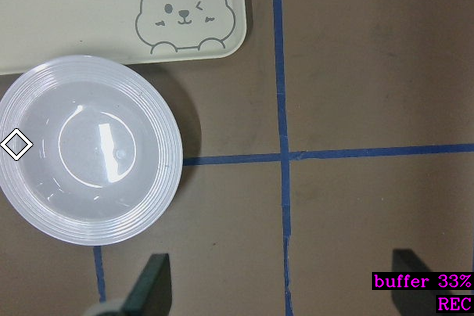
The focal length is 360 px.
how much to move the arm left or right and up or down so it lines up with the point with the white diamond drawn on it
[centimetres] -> left 28.6 cm, then up 1.0 cm
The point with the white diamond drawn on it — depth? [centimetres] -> approximately 42.0 cm
